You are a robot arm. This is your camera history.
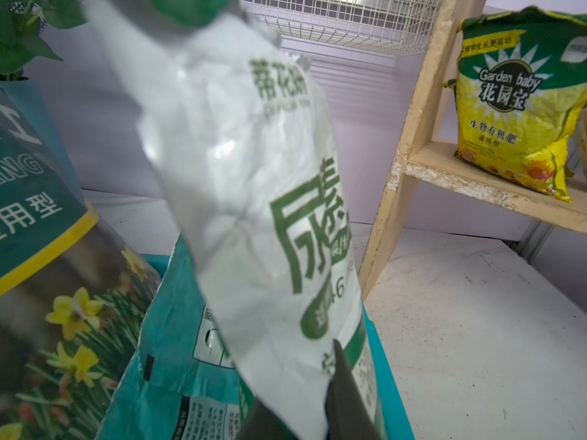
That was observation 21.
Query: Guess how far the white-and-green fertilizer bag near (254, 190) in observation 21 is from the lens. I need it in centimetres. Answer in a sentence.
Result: The range from the camera to the white-and-green fertilizer bag near (254, 190) in observation 21 is 6 cm.
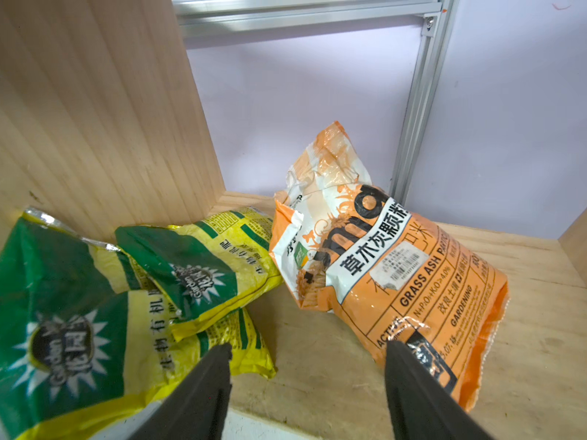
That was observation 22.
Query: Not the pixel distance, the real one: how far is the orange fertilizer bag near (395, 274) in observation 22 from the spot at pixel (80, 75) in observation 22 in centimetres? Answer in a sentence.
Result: distance from the orange fertilizer bag near (395, 274) in observation 22 to the spot at pixel (80, 75) in observation 22 is roughly 22 cm
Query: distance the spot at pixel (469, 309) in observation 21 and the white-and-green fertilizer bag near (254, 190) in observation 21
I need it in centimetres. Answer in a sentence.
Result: The distance separating the spot at pixel (469, 309) in observation 21 and the white-and-green fertilizer bag near (254, 190) in observation 21 is roughly 46 cm.
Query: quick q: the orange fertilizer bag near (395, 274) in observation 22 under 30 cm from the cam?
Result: yes
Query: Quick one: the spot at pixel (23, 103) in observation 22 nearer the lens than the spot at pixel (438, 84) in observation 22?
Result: yes
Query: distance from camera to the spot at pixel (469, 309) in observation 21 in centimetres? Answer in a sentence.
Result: From the lens, the spot at pixel (469, 309) in observation 21 is about 39 cm away.
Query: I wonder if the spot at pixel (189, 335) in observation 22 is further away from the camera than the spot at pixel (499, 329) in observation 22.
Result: no
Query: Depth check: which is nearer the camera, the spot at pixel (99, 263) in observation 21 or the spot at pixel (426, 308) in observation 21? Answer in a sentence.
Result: In the depth comparison of the spot at pixel (99, 263) in observation 21 and the spot at pixel (426, 308) in observation 21, the closer one is the spot at pixel (99, 263) in observation 21.
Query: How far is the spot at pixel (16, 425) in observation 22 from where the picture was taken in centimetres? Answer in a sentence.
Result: By my estimate, the spot at pixel (16, 425) in observation 22 is 8 cm from the camera.
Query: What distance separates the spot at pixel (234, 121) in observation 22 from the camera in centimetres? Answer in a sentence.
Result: The spot at pixel (234, 121) in observation 22 sits 38 cm from the camera.
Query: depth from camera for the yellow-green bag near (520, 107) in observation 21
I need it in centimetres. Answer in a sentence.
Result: The z-distance from the camera to the yellow-green bag near (520, 107) in observation 21 is 18 cm.
